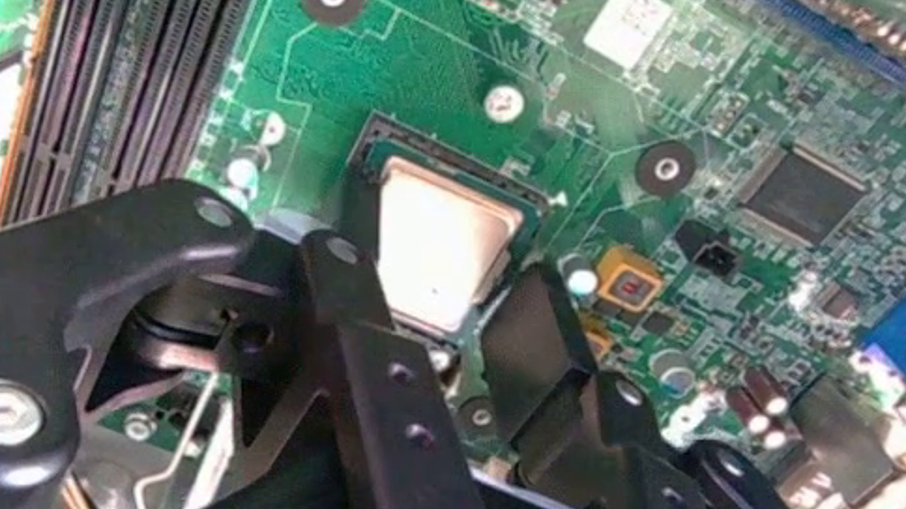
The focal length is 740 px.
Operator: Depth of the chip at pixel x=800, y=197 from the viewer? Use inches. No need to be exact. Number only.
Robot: 6
